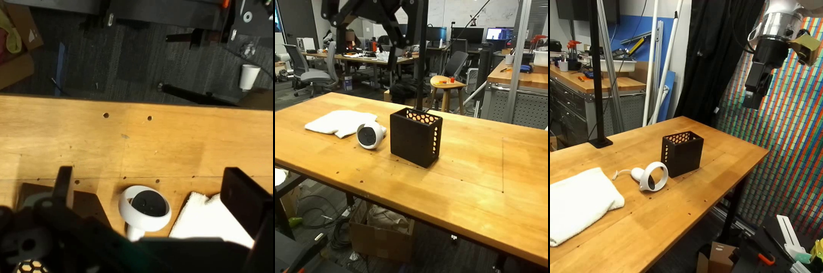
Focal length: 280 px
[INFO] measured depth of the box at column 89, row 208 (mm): 454
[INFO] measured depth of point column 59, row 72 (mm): 1225
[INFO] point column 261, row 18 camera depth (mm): 590
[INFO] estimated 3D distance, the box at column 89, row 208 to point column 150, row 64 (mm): 1042
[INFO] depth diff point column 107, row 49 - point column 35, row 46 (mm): 208
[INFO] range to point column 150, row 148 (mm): 522
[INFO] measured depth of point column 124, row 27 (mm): 1263
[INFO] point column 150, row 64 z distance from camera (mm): 1372
